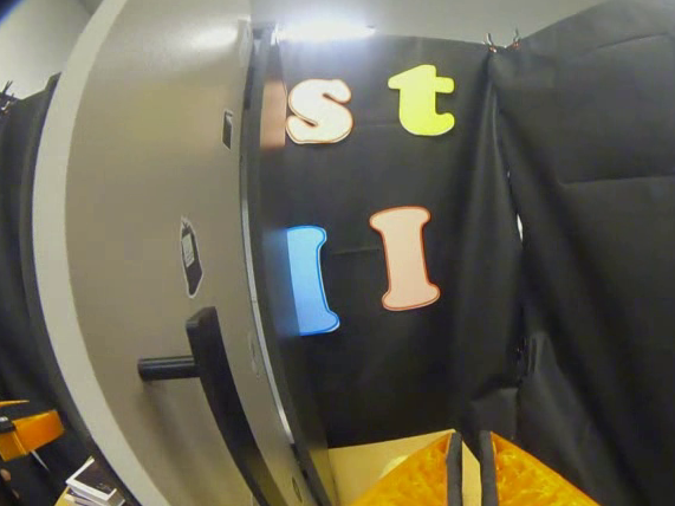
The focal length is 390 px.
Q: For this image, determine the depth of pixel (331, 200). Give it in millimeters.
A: About 988mm.
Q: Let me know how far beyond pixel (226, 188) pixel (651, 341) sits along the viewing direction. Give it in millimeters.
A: About 187mm.
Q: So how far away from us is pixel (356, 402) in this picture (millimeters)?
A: About 958mm.
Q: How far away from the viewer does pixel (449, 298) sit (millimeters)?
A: About 1022mm.
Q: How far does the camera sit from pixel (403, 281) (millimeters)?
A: About 1001mm.
